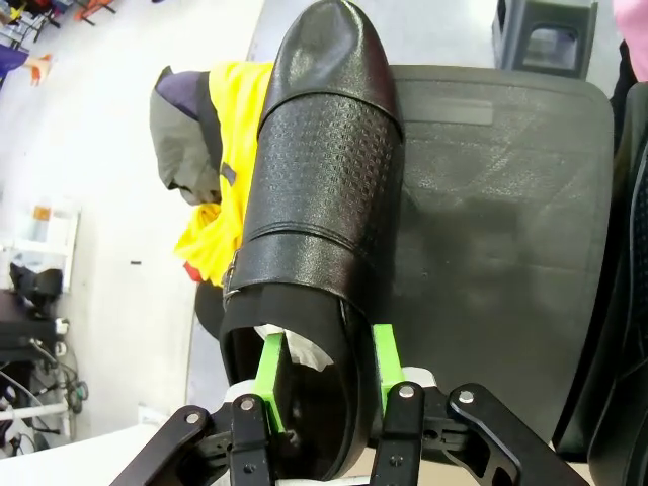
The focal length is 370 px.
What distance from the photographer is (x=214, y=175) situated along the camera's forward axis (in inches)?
28.81

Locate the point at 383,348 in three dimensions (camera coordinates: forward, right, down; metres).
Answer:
(0.127, 0.021, 0.036)

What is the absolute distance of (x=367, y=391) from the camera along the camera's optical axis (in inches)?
5.99

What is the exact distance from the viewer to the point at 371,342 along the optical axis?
6.01 inches

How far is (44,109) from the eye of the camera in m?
2.394

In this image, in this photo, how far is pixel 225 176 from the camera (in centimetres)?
64.5

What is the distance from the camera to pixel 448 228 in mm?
201

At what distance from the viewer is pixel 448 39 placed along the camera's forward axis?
1.198m

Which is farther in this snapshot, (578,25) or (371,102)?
(578,25)

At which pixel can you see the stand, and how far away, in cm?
(496,223), 18.9 cm

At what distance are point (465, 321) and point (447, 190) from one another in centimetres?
7.7

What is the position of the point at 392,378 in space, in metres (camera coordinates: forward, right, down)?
(0.108, 0.021, 0.040)

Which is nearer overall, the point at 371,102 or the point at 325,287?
the point at 325,287

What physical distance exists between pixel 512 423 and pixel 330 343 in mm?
73

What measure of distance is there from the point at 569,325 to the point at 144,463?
215 mm

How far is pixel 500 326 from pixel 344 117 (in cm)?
14.5

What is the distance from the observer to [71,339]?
6.167 feet
